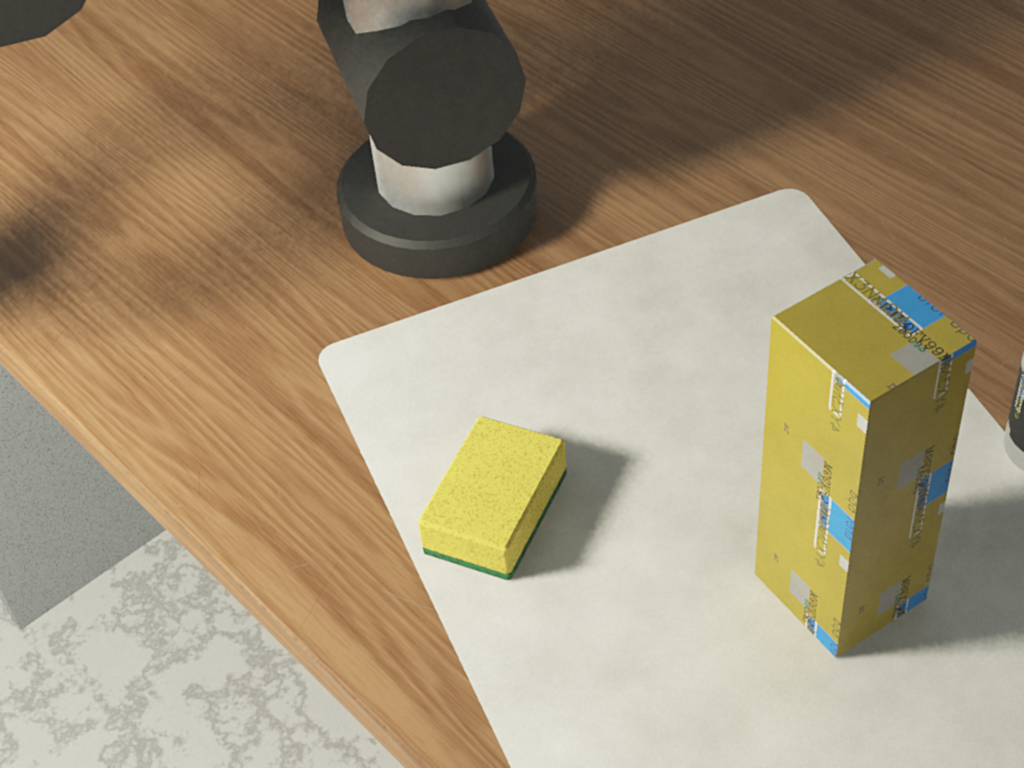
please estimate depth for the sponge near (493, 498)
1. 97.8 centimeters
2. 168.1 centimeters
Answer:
1
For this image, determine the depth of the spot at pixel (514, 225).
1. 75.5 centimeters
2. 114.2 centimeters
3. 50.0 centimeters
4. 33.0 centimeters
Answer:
2
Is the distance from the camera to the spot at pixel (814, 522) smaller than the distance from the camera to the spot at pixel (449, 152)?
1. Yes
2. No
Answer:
1
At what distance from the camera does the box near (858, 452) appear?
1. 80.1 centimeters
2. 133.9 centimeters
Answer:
1
